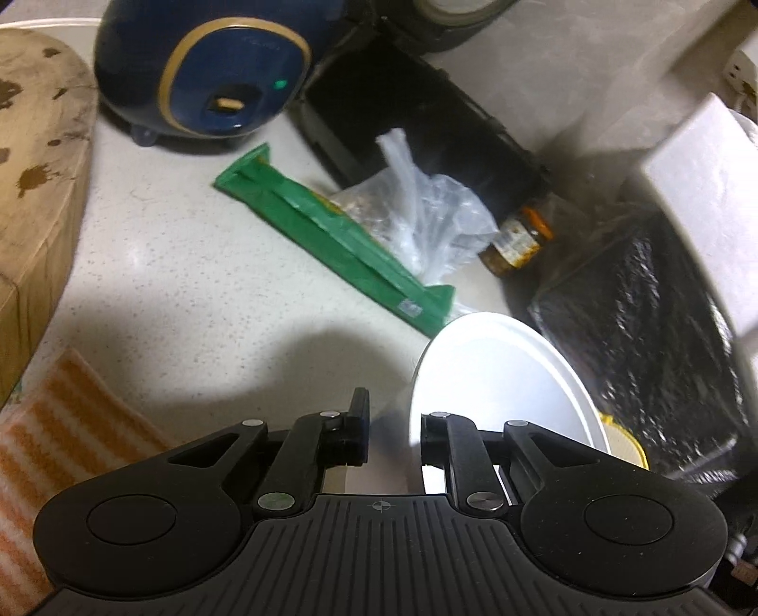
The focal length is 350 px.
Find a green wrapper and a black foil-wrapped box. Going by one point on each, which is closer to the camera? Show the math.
Green wrapper: at (332, 236), depth ≈ 27.5 cm
Black foil-wrapped box: at (640, 308), depth ≈ 36.6 cm
Depths: 27.5 < 36.6
Answer: green wrapper
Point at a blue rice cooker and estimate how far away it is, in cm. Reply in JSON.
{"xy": [214, 71], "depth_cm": 18.1}
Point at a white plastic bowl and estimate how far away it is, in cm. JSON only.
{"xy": [493, 380], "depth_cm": 18.9}
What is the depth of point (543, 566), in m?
0.041
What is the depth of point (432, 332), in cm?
32.2
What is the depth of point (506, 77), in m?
0.504
